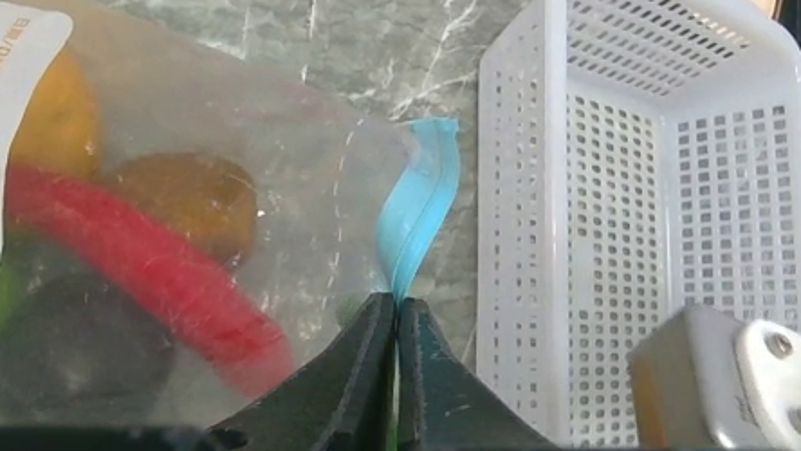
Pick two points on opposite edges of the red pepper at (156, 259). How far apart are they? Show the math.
Physical size ≈ 3.0 cm
Endpoints: (130, 295), (176, 234)
Apparent size = √((176 - 130)² + (295 - 234)²) = 76 px
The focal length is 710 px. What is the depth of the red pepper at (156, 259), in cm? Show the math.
Distance from the camera = focal length · physical size / apparent size = 710 · 3.0 / 76 = 28.0 cm
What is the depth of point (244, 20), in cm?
36.4
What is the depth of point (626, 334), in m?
0.51
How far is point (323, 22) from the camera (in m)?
0.39
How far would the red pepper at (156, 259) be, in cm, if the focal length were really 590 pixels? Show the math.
Distance from the camera = focal length · physical size / apparent size = 590 · 3.0 / 76 = 23.3 cm
